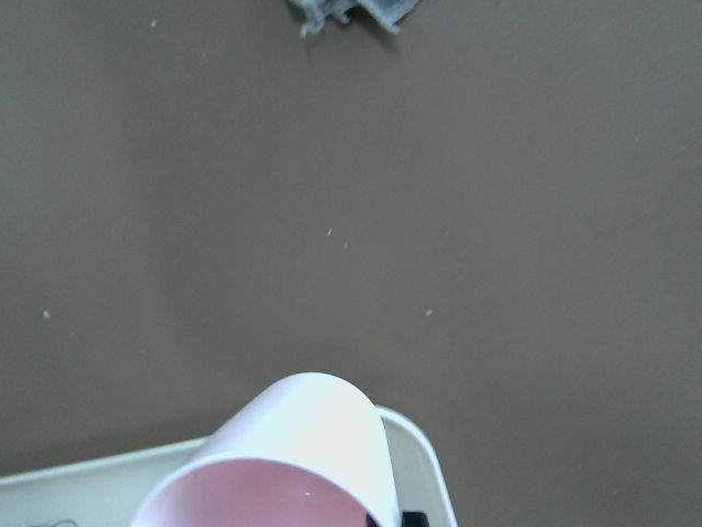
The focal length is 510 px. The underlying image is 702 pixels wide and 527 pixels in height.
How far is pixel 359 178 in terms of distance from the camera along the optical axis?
9.55 inches

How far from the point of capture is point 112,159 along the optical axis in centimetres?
27.0

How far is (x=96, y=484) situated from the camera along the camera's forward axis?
0.29 meters

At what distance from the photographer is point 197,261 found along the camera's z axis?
0.27 meters

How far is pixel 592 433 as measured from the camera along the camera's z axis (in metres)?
0.23

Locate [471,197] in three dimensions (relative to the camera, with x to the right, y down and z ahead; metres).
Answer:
(0.055, -0.030, 0.232)

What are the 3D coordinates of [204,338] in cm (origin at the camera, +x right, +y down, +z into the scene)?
(-7.7, 4.0, 26.9)

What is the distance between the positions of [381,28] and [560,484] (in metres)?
0.23

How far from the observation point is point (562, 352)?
0.23 m

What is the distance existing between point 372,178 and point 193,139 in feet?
0.31

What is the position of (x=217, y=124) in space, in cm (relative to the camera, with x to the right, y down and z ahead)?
(-6.7, -7.0, 25.5)

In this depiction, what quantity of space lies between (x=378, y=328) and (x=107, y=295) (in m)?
0.15

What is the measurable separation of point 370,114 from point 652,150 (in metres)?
0.12

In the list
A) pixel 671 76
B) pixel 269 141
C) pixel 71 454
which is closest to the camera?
pixel 671 76

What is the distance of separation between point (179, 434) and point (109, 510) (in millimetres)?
67

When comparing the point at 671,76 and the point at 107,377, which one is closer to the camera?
the point at 671,76

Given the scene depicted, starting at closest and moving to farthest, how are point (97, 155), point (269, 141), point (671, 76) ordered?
point (671, 76) < point (269, 141) < point (97, 155)

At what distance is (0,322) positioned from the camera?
0.30 m

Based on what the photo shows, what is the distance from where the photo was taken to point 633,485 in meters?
0.23

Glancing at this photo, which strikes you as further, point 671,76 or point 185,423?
point 185,423

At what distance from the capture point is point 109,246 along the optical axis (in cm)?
27.6

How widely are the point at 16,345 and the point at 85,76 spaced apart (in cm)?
15.8

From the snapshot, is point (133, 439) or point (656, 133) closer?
point (656, 133)
